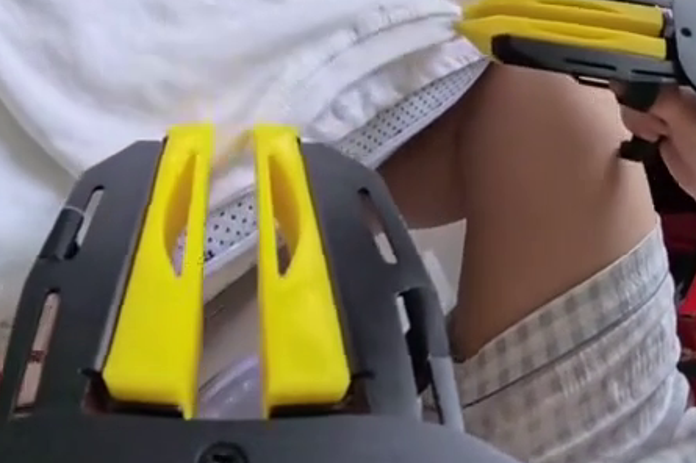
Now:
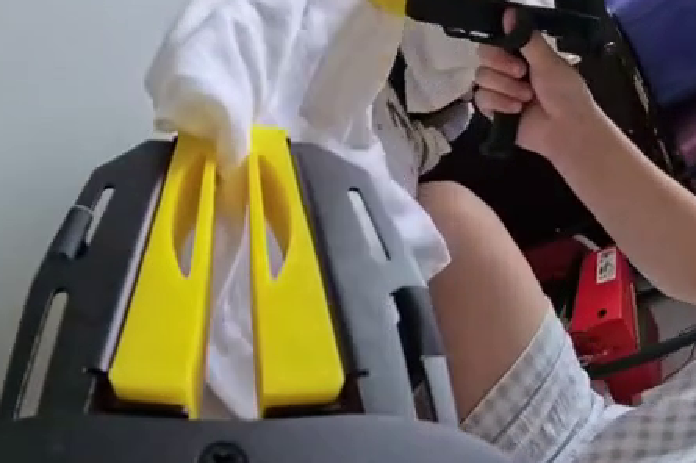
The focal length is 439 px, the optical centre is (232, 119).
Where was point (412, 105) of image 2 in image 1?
out of view
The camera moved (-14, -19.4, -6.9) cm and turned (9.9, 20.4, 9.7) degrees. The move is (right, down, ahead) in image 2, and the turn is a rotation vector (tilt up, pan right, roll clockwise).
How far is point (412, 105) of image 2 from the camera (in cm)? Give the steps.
Same point in image 1: out of view, so can't triangulate
Depth ≈ 74.5 cm
